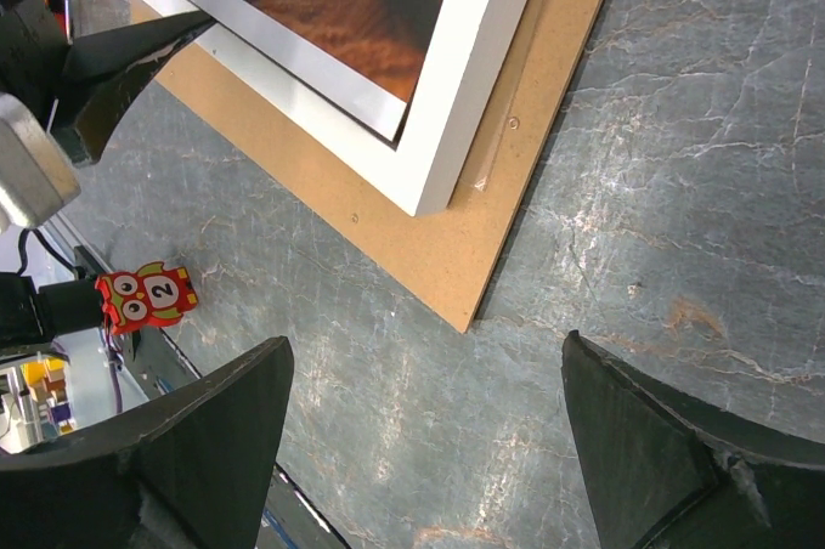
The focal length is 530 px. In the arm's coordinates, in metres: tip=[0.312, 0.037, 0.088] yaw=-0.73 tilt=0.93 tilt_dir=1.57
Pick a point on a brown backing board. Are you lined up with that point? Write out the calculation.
Brown backing board: pixel (439, 249)
Going straight down, the gripper lands at: (565, 292)
Error right in the image: about -0.064 m
Error up in the image: about 0.010 m
Image right, in the arm's axes = (cos(yaw), sin(yaw)) = (cos(-0.73), sin(-0.73)) = (0.745, -0.667)
Image up, in the arm's axes = (-sin(yaw), cos(yaw)) = (0.667, 0.745)
Move = error right * image right + error up * image up = -0.064 * (0.745, -0.667) + 0.010 * (0.667, 0.745) = (-0.041, 0.050) m
Goal = tip + move = (0.312, 0.037) + (-0.041, 0.050) = (0.271, 0.087) m
Distance to move = sqrt((-0.041)^2 + 0.050^2) = 0.065 m
Lined up (within 0.02 m)? 0.065 >= 0.02, so no
